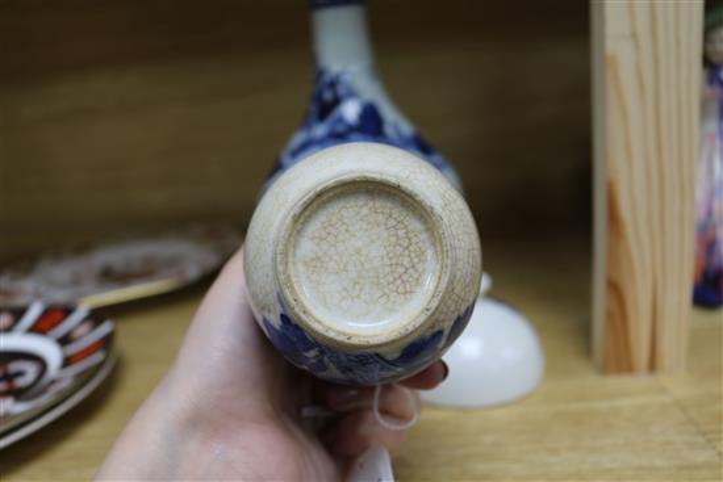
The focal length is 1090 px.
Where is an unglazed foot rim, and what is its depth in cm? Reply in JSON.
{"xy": [362, 262], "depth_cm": 40.5}
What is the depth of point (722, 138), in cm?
68.5
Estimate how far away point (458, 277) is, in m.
0.403
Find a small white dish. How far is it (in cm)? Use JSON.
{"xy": [490, 360], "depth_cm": 59.0}
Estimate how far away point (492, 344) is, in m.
0.596
